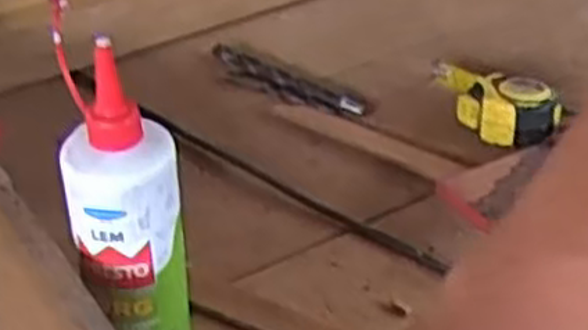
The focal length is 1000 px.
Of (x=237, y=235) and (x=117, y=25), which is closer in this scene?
(x=237, y=235)

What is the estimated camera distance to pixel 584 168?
0.33 m

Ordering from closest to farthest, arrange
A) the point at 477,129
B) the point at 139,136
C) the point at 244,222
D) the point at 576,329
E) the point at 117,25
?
1. the point at 576,329
2. the point at 139,136
3. the point at 244,222
4. the point at 477,129
5. the point at 117,25

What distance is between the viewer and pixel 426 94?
0.95 meters

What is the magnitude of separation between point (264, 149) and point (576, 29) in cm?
44.9

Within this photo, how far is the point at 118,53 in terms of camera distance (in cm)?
103.8

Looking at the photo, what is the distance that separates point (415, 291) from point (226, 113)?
10.77 inches

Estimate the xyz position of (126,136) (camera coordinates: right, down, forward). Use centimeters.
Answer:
(-9.3, -1.6, 55.4)

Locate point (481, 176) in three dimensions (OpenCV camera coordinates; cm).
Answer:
(14.9, 0.9, 79.8)

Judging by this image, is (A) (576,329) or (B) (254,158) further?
(B) (254,158)

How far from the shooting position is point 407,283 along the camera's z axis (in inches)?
29.04

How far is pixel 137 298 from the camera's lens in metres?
0.60

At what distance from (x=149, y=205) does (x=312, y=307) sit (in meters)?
0.20

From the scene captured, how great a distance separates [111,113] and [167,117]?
0.36 m

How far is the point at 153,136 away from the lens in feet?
1.89

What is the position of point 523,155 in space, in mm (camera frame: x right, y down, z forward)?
(191, -8, 839)

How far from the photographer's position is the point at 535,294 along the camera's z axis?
0.31m

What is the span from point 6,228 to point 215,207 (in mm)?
233

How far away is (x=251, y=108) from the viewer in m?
0.92

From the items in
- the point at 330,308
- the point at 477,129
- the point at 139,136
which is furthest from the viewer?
the point at 477,129

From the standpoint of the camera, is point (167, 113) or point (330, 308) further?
point (167, 113)

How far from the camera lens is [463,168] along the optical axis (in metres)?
0.81

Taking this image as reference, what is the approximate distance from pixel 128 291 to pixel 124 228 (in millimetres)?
51
